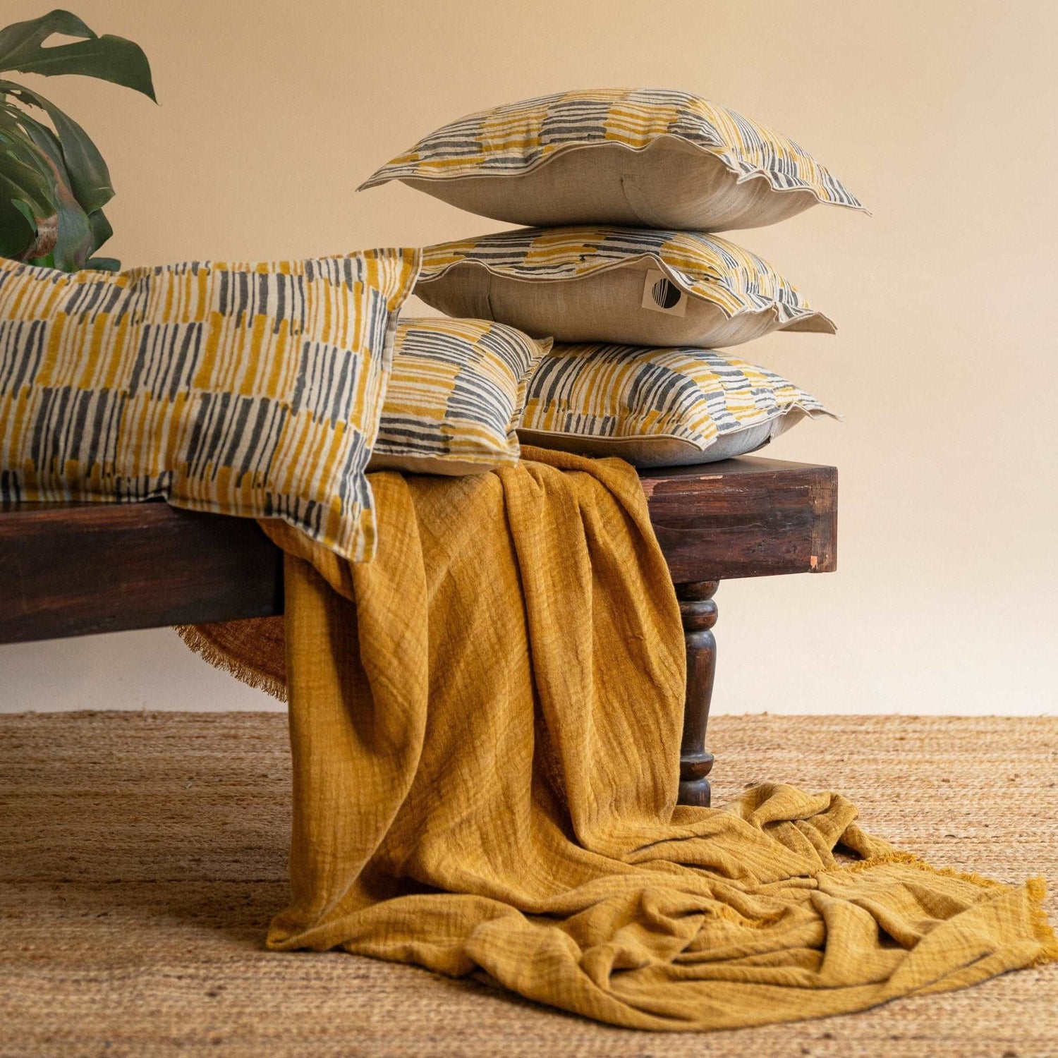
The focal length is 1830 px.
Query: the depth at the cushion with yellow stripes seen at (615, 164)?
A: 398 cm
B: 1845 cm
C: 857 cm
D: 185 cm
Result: D
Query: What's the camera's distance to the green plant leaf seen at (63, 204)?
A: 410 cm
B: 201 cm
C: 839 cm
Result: B
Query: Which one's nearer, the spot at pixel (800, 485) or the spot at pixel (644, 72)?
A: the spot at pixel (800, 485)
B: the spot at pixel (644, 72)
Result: A
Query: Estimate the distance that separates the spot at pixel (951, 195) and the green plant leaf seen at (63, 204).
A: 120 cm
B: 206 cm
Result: A
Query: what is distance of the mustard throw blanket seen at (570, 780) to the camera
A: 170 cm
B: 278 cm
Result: A
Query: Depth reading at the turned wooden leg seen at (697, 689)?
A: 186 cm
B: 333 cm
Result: A
